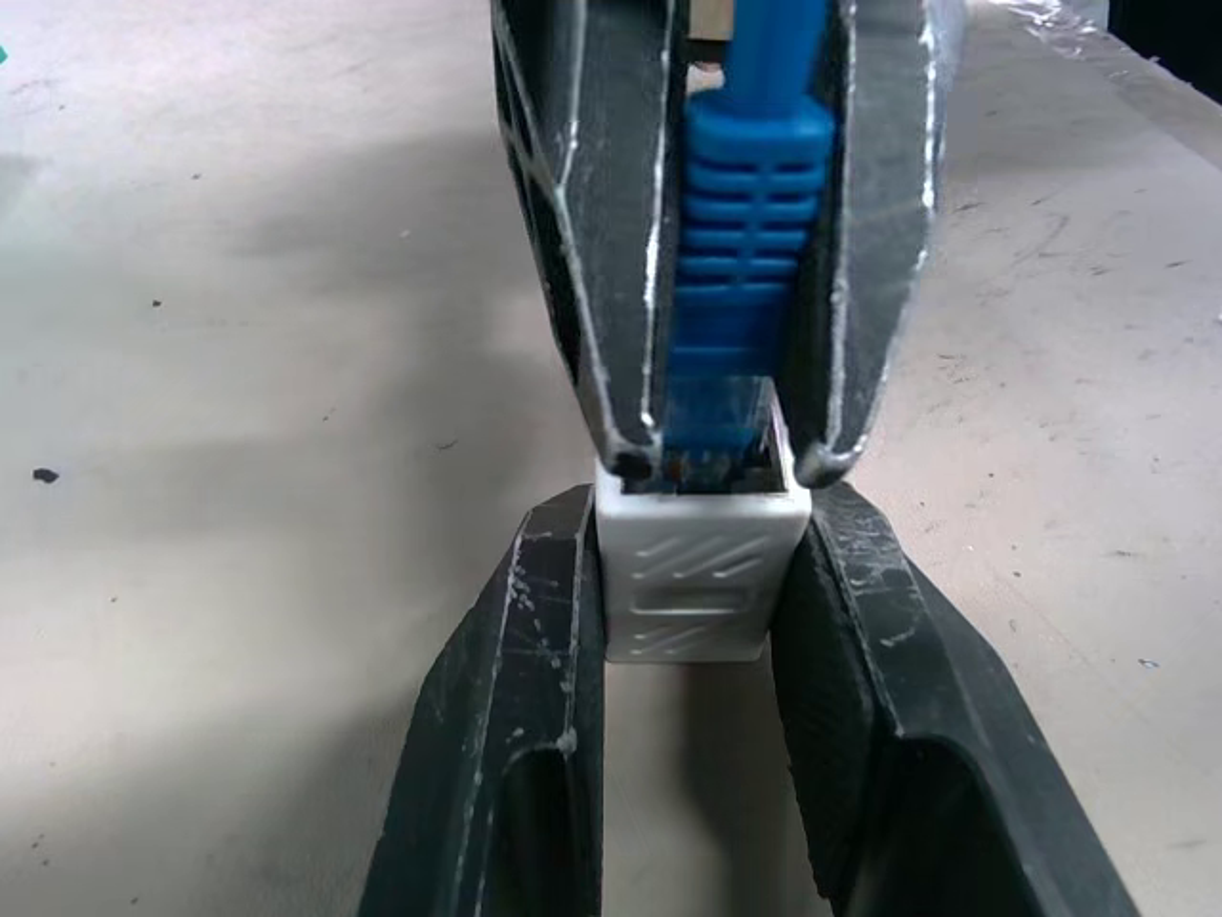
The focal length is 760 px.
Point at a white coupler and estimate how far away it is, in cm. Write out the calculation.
Location: (695, 572)
Opposite edges: (601, 552), (801, 535)
Size in the image = √((801 − 601)² + (552 − 535)²) = 201 px
Actual size ≈ 2.1 cm
Distance from the camera = focal length × actual size / size in the image = 760 × 2.1 / 201 = 7.9 cm
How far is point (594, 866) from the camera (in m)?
0.068
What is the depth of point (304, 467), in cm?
10.7
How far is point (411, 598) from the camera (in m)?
0.093
